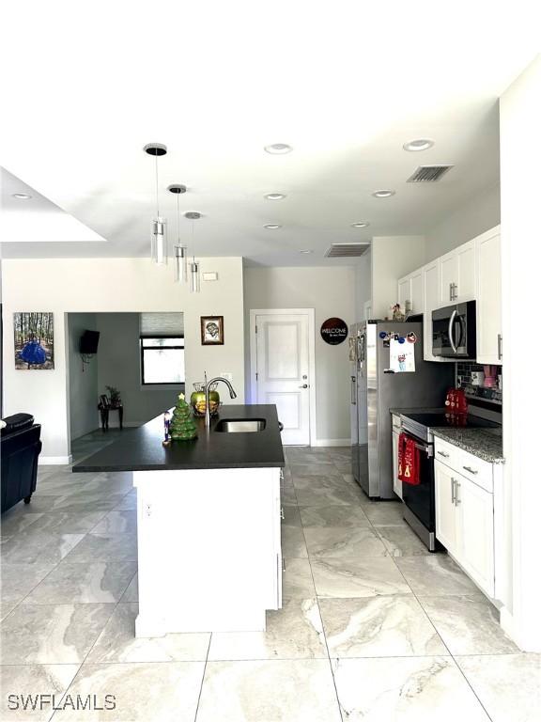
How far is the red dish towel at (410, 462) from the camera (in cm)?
362.7
